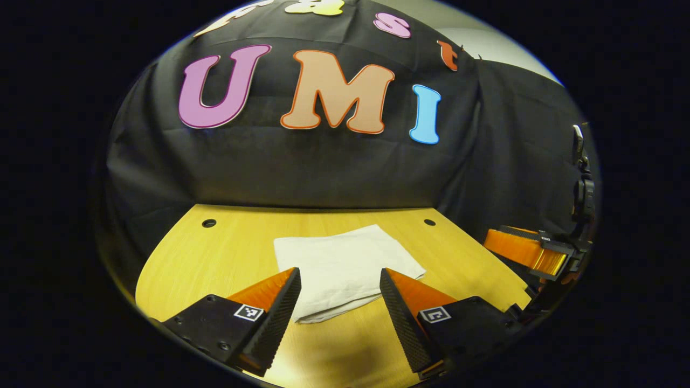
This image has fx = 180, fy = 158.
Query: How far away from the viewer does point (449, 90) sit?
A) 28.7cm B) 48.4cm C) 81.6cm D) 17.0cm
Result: B
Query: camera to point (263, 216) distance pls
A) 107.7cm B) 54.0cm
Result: B
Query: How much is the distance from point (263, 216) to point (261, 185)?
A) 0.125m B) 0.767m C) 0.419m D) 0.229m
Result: A
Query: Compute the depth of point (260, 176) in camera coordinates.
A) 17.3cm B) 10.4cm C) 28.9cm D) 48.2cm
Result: D
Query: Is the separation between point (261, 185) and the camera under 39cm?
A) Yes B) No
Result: B
